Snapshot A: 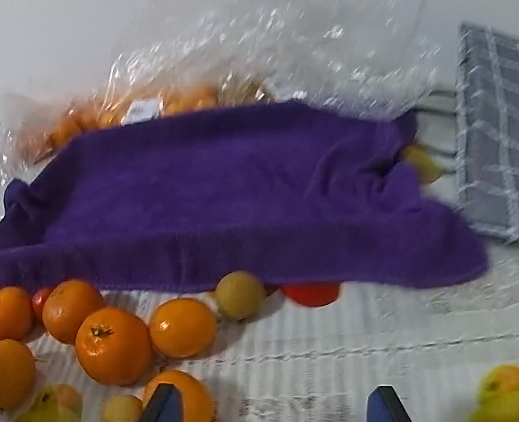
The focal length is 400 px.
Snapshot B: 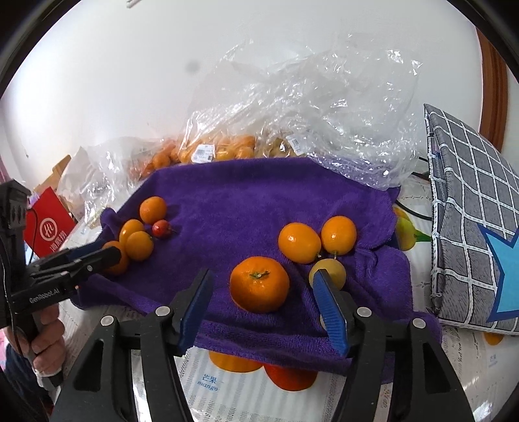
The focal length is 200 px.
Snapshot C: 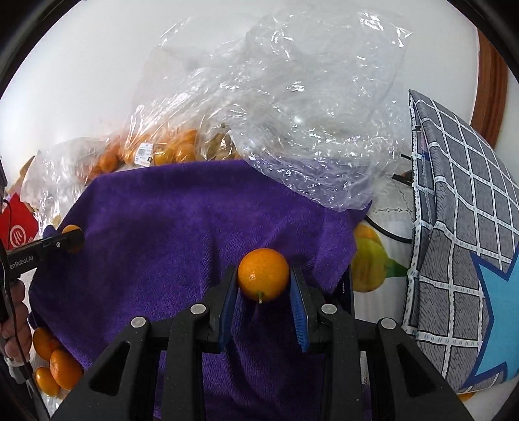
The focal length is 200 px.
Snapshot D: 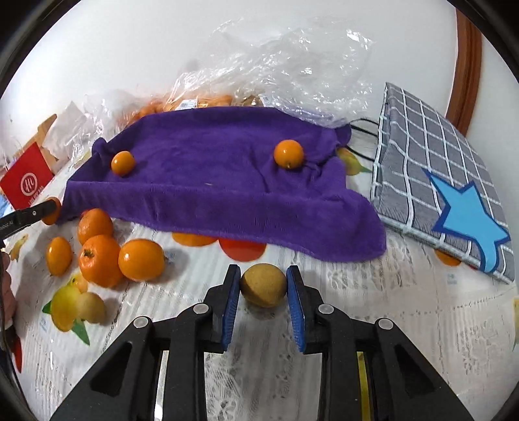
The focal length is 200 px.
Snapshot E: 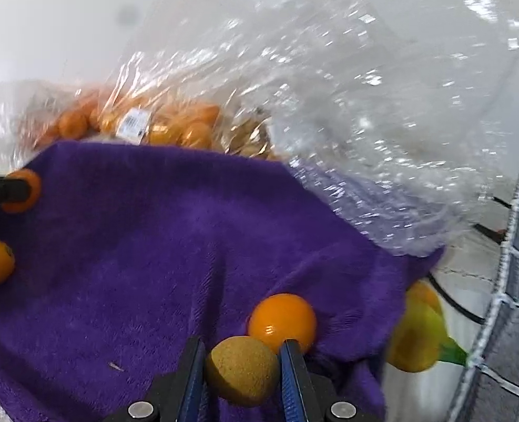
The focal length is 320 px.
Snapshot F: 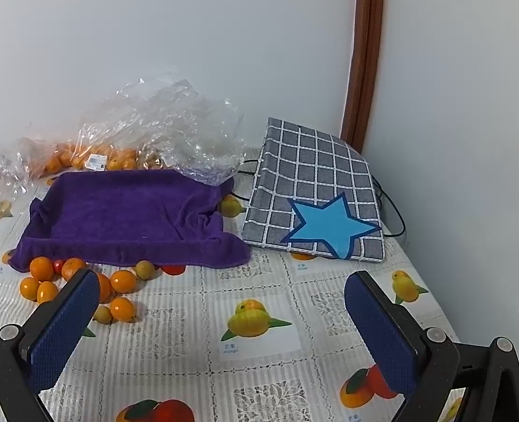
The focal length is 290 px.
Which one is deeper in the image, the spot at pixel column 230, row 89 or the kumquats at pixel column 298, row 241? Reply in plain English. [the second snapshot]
It would be the spot at pixel column 230, row 89.
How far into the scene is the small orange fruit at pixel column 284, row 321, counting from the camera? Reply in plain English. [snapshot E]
Its depth is about 137 millimeters.
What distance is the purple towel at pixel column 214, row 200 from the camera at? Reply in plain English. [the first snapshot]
Roughly 320 millimeters from the viewpoint.
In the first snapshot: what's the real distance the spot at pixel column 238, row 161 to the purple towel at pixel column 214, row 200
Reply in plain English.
Around 64 millimeters, point to point.
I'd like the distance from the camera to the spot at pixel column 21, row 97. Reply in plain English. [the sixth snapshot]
Depth: 522 millimeters.
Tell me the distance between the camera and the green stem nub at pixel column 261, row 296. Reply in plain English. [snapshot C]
Close to 103 millimeters.
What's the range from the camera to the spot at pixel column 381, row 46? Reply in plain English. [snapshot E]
About 200 millimeters.
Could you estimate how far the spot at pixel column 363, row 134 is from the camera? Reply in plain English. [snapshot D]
287 millimeters from the camera.
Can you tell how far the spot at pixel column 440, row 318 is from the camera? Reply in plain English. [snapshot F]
The camera is 361 millimeters from the spot at pixel column 440, row 318.
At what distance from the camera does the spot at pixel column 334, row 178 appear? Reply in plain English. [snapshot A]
313 millimeters from the camera.
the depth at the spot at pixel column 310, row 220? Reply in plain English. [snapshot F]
Roughly 489 millimeters from the viewpoint.
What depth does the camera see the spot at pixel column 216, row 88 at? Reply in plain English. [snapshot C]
Depth: 232 millimeters.
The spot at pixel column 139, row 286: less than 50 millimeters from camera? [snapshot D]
No.
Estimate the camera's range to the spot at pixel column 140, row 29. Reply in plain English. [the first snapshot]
About 484 millimeters.
